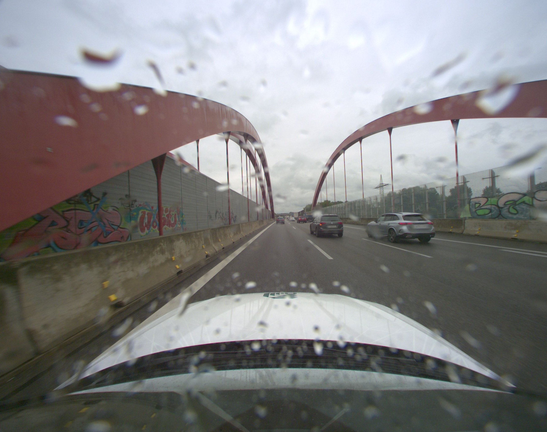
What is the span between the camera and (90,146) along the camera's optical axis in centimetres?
403

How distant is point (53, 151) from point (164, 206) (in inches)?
259

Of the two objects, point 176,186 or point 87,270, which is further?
point 176,186

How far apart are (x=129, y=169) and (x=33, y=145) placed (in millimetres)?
2060

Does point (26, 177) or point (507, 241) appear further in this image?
point (507, 241)

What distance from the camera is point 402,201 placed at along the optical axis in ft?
75.0

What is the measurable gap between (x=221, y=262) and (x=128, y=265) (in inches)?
129

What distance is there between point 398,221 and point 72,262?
39.8 ft

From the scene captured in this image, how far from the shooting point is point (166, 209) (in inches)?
393

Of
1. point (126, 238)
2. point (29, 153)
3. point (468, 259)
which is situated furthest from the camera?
point (126, 238)

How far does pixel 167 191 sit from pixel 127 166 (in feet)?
17.6

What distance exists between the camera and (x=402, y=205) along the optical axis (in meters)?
22.8

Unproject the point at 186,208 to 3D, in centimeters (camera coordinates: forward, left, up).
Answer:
(1211, 537, 40)

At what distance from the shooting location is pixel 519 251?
774cm

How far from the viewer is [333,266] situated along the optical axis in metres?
6.11

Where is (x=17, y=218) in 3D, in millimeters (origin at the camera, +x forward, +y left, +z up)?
(2965, 3767, -53)

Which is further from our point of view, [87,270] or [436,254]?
[436,254]

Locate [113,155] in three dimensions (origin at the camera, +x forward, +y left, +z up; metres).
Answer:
(4.72, 3.78, 1.36)

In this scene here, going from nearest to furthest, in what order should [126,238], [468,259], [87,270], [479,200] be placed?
[87,270] → [468,259] → [126,238] → [479,200]

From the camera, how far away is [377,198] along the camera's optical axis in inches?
1133

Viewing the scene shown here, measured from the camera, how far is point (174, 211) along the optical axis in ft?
35.1

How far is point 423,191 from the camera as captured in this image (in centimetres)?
1907

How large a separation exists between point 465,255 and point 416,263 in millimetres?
2563
